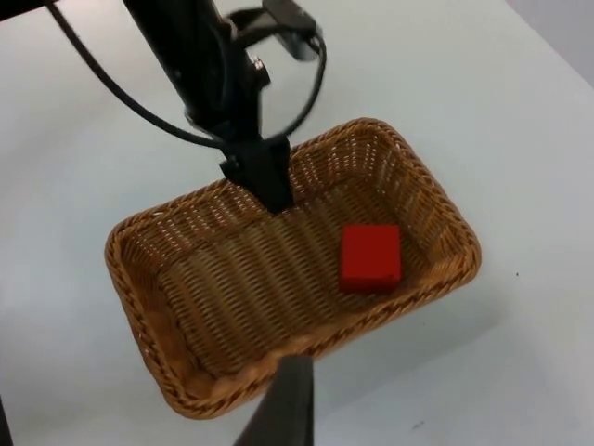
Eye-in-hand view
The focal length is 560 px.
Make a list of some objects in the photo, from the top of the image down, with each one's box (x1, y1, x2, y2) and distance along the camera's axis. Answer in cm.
1. brown wicker basket: [106, 119, 481, 418]; 53.8 cm
2. red cube: [339, 225, 401, 294]; 49.0 cm

